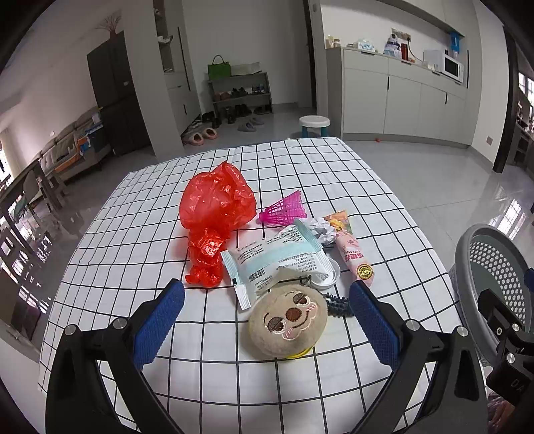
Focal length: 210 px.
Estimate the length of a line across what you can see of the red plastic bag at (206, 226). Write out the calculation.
Physical span ~ 12.1 cm
Edge pixels: (190, 258), (237, 169)
Span in pixels = sqrt((237 - 190)**2 + (258 - 169)**2) = 101 px
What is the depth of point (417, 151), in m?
1.430
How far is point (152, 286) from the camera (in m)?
0.245
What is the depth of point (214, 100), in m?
2.319
